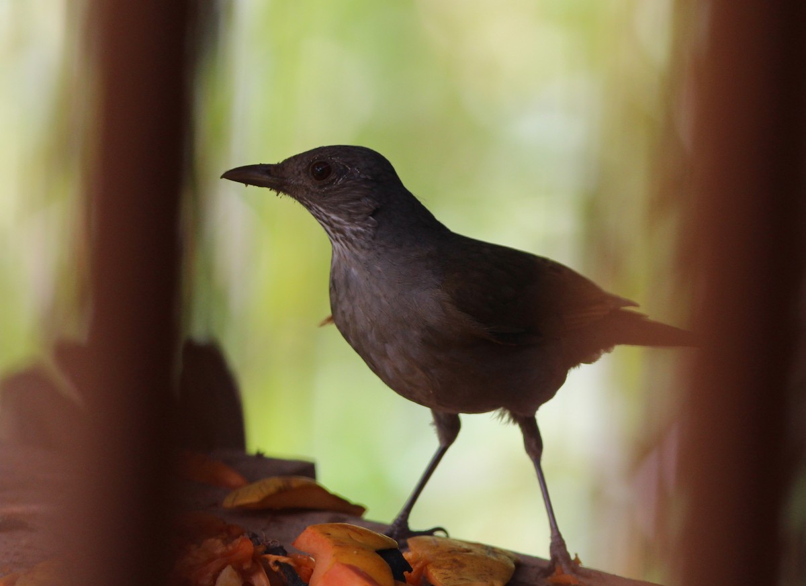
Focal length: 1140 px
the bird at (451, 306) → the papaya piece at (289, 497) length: 95 millimetres
